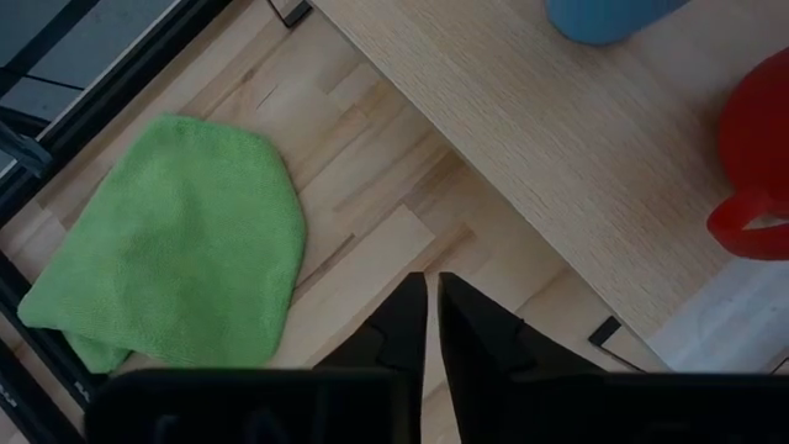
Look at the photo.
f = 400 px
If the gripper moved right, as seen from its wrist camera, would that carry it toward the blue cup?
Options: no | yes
yes
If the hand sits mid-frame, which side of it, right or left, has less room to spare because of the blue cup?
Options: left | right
right
